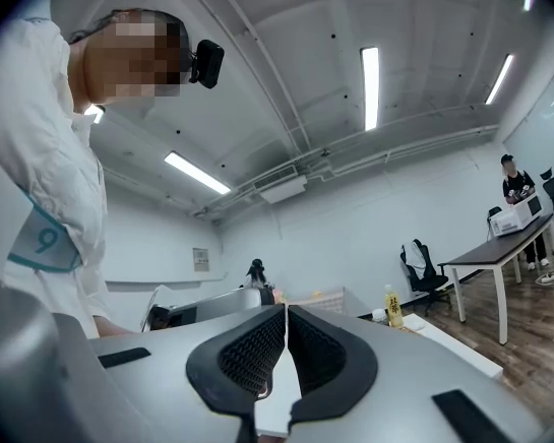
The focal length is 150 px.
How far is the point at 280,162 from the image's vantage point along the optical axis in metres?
3.055

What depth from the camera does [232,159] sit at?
265.0 centimetres

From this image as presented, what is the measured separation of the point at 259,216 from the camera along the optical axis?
3.638m

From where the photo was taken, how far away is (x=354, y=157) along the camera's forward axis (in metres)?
2.808

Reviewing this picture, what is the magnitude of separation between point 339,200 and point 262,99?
2.250 metres

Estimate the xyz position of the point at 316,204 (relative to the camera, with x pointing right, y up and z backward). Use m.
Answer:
(0.829, 0.357, -3.147)

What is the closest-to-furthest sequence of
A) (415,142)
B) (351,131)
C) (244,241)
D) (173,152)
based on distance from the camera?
(173,152) < (415,142) < (351,131) < (244,241)

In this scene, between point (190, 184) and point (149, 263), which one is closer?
point (149, 263)

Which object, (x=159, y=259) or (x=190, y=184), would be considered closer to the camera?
(x=159, y=259)

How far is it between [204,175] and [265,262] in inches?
82.72

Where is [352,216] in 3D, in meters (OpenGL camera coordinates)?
(1.456, 0.099, -2.781)

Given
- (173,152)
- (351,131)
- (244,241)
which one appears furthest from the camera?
(244,241)

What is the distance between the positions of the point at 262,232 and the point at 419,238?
3200 mm

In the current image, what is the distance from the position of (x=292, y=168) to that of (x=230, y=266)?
2.665 m

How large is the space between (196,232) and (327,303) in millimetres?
3084

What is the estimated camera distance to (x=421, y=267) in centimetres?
178.6

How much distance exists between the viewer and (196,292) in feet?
9.226

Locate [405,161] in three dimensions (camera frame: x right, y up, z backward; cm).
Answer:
(272.0, 134.4, -258.3)

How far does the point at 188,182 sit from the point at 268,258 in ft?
7.449

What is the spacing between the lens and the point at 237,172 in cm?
301.6

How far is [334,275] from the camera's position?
8.601ft

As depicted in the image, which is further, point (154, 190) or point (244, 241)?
point (244, 241)

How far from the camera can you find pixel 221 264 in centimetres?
367.1
